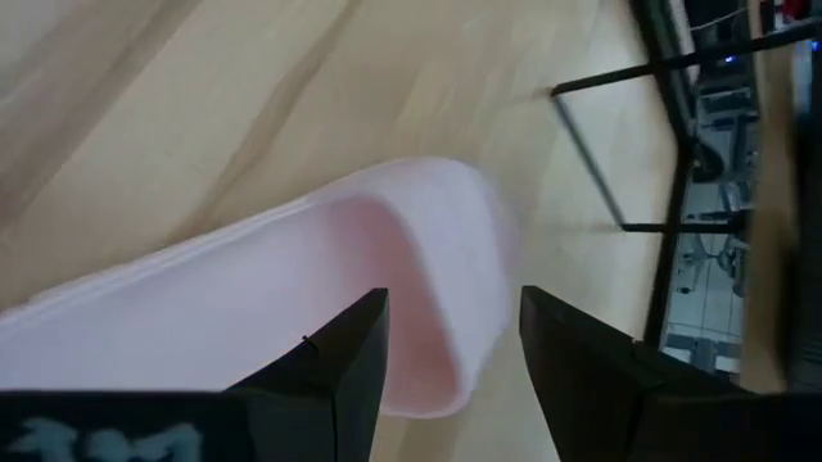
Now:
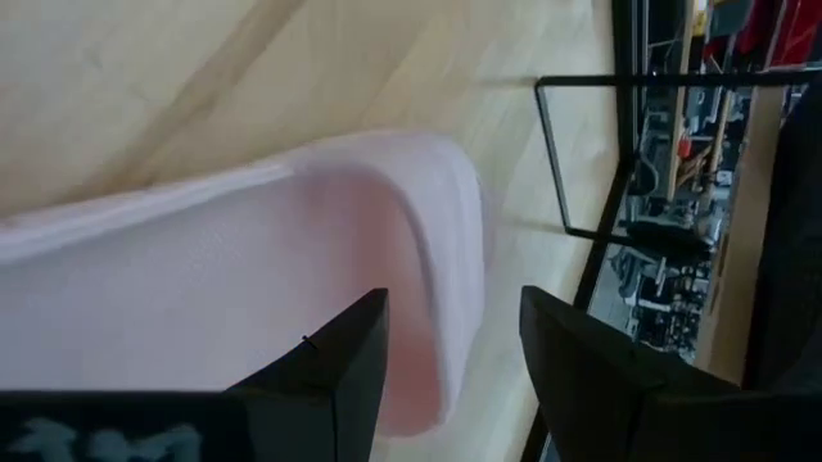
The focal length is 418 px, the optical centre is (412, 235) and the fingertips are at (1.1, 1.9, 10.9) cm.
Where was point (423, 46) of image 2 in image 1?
[424, 85]
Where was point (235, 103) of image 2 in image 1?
[271, 160]
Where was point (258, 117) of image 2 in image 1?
[291, 167]
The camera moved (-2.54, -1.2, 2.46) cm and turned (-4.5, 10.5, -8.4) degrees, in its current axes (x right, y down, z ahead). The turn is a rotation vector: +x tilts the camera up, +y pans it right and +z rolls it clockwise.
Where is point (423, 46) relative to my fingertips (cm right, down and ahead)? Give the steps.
Match in image 1: (424, 85)
Lens distortion: small
With the camera's turn undone = (424, 85) rotated by (4.5, -10.5, 8.4) degrees = (372, 43)
Parallax in x = 372 - 423 = -51 px
Pixels from centre = 372 - 412 = -40 px
Depth = (focal length * move right - pixels from centre * move ahead) / parallax = (418 * (-2.54) - (-40) * 2.46) / (-51) = (-1061.72 - (-98.4)) / (-51) = -963.32 / (-51) = 18.9 cm
Right of the camera = (x - centre x) * depth / focal length = (423 - 412) * 18.9 / 418 = 0.5 cm
Down from the camera = (y - centre y) * depth / focal length = (46 - 235) * 18.9 / 418 = -8.5 cm
From the fingertips = (right, down, depth) - fingertips = (0.5, -8.5, 18.9) - (1.1, 1.9, 10.9) = (-0.6, -10.4, 8.0) cm
Between the fingers? no
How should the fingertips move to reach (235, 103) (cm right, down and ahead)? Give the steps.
Match in image 1: (271, 160)
Lens distortion: small
With the camera's turn undone = (271, 160) rotated by (4.5, -10.5, 8.4) degrees = (192, 90)
Parallax in x = 192 - 235 = -43 px
Pixels from centre = 192 - 412 = -220 px
Depth = (focal length * move right - pixels from centre * move ahead) / parallax = (418 * (-2.54) - (-220) * 2.46) / (-43) = (-1061.72 - (-541.2)) / (-43) = -520.52 / (-43) = 12.1 cm
Right of the camera = (x - centre x) * depth / focal length = (235 - 412) * 12.1 / 418 = -5.1 cm
Down from the camera = (y - centre y) * depth / focal length = (103 - 235) * 12.1 / 418 = -3.8 cm
From the fingertips = (right, down, depth) - fingertips = (-5.1, -3.8, 12.1) - (1.1, 1.9, 10.9) = (-6.2, -5.7, 1.2) cm
Between the fingers? no
